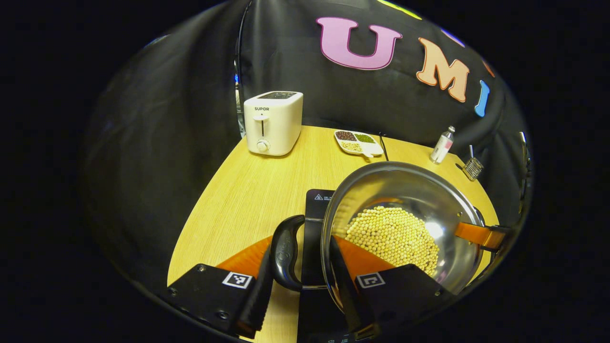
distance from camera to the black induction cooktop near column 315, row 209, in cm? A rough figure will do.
22 centimeters
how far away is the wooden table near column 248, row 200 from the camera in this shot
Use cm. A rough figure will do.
27 centimeters
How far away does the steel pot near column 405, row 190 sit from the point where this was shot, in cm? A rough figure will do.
20 centimeters
